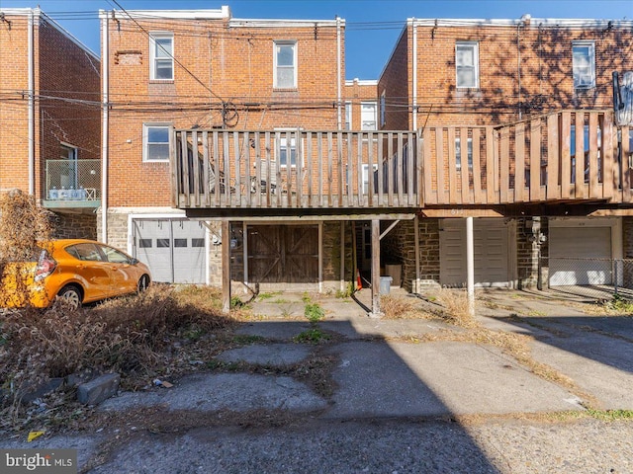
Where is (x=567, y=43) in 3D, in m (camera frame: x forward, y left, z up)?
(10.57, -8.10, 6.25)

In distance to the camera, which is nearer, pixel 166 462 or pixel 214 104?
pixel 166 462

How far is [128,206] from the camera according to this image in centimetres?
1037

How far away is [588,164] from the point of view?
6.18 meters

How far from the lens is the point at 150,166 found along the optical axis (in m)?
10.5

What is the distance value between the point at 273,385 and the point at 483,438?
2153mm

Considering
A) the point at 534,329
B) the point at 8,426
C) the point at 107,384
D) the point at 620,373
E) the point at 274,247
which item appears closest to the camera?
the point at 8,426

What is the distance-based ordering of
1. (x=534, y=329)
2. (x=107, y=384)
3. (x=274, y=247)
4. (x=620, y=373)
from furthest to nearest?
1. (x=274, y=247)
2. (x=534, y=329)
3. (x=620, y=373)
4. (x=107, y=384)

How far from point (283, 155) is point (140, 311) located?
7.15 metres

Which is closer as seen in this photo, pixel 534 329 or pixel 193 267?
pixel 534 329

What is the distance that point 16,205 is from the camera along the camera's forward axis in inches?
195

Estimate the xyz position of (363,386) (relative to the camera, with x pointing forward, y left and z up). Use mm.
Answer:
(3699, -531, -1694)

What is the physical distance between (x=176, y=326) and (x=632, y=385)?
6.25 meters

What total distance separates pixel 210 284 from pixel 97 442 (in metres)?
7.61

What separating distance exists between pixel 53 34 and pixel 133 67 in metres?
3.33

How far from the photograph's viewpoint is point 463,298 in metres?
6.78

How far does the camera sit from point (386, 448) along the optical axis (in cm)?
261

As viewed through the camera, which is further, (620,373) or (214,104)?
(214,104)

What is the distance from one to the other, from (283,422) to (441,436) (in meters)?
1.38

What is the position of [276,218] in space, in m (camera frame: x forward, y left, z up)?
(6.72, 0.82, 0.38)

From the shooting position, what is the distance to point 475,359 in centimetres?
446

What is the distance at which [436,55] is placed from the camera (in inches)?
412

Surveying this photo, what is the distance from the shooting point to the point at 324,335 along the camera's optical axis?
555 cm
